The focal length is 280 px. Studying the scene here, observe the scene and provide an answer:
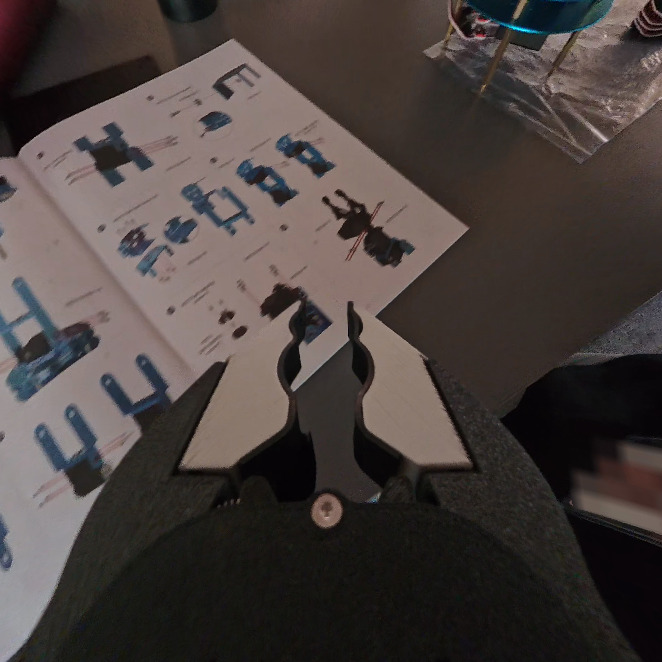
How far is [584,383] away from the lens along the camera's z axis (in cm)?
17.6

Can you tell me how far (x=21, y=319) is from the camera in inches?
6.85

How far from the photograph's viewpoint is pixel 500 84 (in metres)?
0.246

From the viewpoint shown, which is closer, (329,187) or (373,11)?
(329,187)

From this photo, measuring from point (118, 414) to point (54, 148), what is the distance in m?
0.220

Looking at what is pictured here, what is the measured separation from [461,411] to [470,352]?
118 mm

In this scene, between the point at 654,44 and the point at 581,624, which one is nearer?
the point at 581,624

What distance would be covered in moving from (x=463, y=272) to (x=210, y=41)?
316mm

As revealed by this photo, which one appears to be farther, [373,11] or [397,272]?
[373,11]

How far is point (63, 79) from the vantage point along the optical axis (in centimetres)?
24.4

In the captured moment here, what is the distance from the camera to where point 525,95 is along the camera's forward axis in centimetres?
24.3

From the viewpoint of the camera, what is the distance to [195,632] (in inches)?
1.52

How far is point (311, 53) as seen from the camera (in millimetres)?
257

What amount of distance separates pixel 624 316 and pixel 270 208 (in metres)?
0.257

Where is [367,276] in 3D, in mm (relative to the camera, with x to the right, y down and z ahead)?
(26, -38, 194)

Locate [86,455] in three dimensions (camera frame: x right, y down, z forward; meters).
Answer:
(-0.135, 0.069, 0.154)

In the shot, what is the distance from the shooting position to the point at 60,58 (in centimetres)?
25.1
